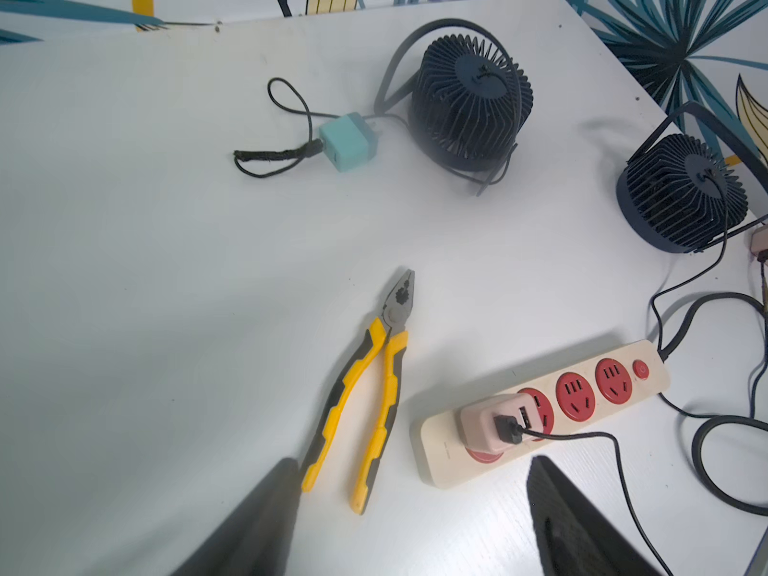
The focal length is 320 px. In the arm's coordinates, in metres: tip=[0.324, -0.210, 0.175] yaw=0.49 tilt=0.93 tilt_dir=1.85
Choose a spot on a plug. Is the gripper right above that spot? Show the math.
Plug: at (491, 421)
Spot straight below the gripper: (351, 455)
Error right in the picture ≈ 0.074 m
Error up in the picture ≈ 0.018 m
Picture right, in the arm's axes = (cos(yaw), sin(yaw)) = (cos(0.49), sin(0.49)) = (0.882, 0.471)
Picture up, in the arm's axes = (-sin(yaw), cos(yaw)) = (-0.471, 0.882)
Move = error right * picture right + error up * picture up = 0.074 * (0.882, 0.471) + 0.018 * (-0.471, 0.882) = (0.057, 0.051) m
New position = tip + move = (0.324, -0.210) + (0.057, 0.051) = (0.381, -0.159) m
Length of the move = sqrt(0.057^2 + 0.051^2) = 0.076 m
Lined up (within 0.02 m)? 0.076 >= 0.02, so no
